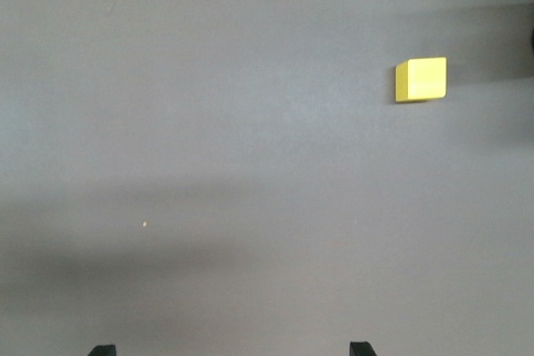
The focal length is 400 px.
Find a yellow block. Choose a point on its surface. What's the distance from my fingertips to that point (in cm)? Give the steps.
Where the fingertips would meet: at (233, 350), depth ≈ 16.4 cm
Yellow block: at (421, 77), depth ≈ 50.9 cm
Ahead = object depth - fingertip depth = 50.9 - 16.4 = 34.5 cm
Right of the fingertips ≈ 22.1 cm
Down from the fingertips ≈ -22.8 cm
Distance = √(ahead² + right² + down²) = √(34.5² + 22.1² + (-22.8)²) = 46.9 cm
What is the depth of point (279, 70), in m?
0.547
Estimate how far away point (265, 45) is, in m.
0.542
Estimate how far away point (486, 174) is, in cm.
57.4
